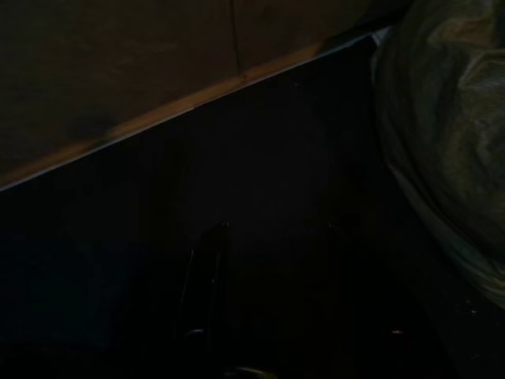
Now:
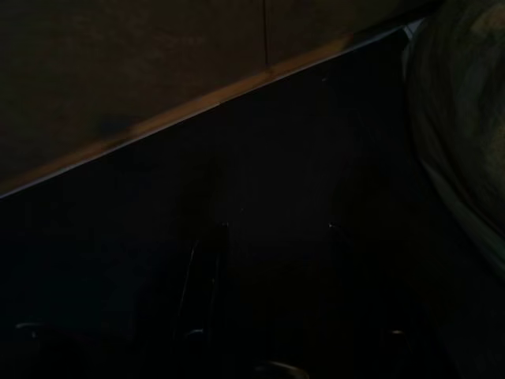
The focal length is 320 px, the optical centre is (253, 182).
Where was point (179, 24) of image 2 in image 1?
[149, 31]
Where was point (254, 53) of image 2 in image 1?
[226, 58]
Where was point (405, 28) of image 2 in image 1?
[374, 34]
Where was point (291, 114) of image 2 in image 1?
[265, 118]
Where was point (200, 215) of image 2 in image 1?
[175, 218]
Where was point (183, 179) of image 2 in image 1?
[158, 183]
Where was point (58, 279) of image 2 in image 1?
[30, 287]
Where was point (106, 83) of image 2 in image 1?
[76, 88]
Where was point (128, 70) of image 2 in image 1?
[98, 76]
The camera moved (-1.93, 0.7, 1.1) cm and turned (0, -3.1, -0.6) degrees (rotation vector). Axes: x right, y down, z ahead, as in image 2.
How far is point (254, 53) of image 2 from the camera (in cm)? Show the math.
In image 1: (226, 58)
Lens distortion: small
With the camera's turn undone = (226, 58) rotated by (0, 3.1, 0.6) degrees = (245, 58)
Shift in x = 245 - 254 = -9 px, too small to triangulate
Depth ≈ 63.5 cm
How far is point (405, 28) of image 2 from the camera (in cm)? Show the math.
In image 1: (374, 34)
Lens distortion: small
With the camera's turn undone = (374, 34) rotated by (0, 3.1, 0.6) degrees = (396, 32)
Shift in x = 396 - 405 = -9 px, too small to triangulate
Depth ≈ 80.6 cm
